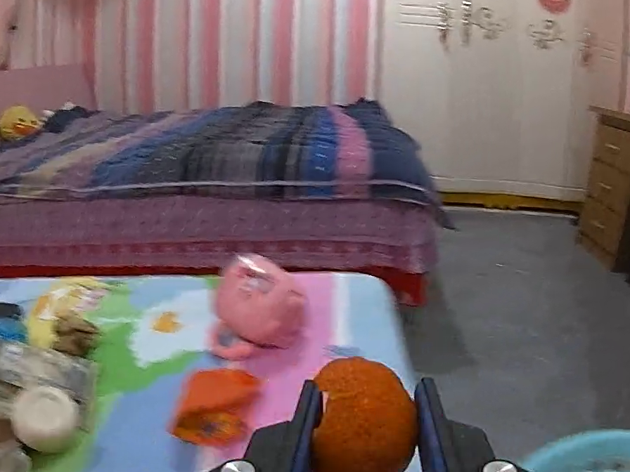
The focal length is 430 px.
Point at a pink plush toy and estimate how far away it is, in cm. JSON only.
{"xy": [263, 308], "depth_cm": 38.5}
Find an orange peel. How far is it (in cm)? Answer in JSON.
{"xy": [362, 437], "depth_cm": 10.7}
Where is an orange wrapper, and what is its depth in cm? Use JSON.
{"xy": [214, 407], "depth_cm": 30.3}
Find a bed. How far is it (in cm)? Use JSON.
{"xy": [181, 196], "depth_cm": 109.9}
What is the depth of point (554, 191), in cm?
256.4
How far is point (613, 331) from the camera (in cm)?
137.1
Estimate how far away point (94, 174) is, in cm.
110.4
